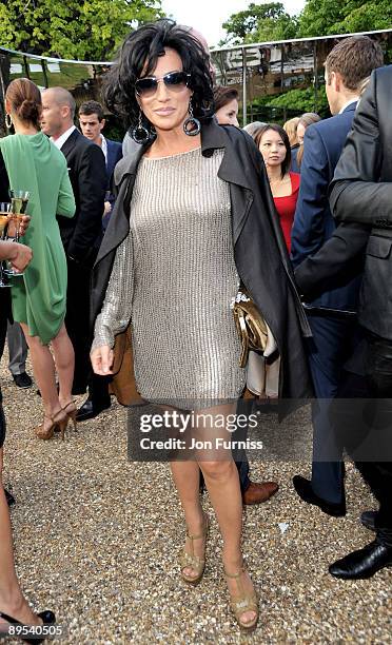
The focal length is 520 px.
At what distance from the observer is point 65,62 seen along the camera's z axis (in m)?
9.48

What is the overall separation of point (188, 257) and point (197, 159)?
37cm

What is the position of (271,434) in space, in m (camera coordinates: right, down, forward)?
(0.54, 0.80, 3.75)

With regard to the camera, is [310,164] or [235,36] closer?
[310,164]

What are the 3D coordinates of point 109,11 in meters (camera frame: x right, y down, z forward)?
(-3.62, -12.96, 21.75)

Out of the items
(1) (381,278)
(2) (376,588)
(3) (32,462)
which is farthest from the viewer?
(3) (32,462)

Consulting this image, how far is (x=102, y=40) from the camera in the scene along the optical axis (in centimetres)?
2253

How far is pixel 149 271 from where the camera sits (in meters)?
2.06

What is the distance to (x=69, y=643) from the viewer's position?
6.98 feet

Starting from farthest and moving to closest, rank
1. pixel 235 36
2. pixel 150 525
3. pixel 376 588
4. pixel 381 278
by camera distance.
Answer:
pixel 235 36 > pixel 150 525 > pixel 376 588 > pixel 381 278

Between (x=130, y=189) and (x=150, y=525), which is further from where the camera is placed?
(x=150, y=525)

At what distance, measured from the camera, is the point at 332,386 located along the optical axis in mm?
2742

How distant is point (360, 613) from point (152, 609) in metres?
0.89

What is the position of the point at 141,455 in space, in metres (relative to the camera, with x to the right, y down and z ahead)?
(-0.37, 0.90, 3.54)

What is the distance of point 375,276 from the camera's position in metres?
1.92

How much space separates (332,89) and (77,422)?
292 centimetres

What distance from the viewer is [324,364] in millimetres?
2688

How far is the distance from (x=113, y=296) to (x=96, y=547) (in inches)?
54.0

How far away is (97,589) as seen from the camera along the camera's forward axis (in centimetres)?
239

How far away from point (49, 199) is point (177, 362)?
1.97m

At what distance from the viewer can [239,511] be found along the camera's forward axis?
2148mm

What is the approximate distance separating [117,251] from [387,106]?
1116 mm
